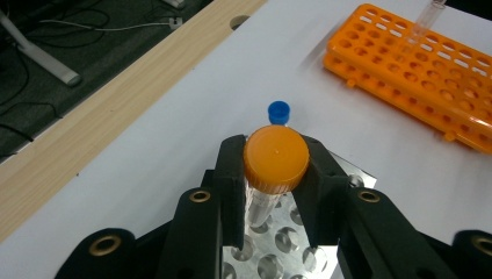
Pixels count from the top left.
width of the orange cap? around 2.3 cm
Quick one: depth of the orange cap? around 9.3 cm
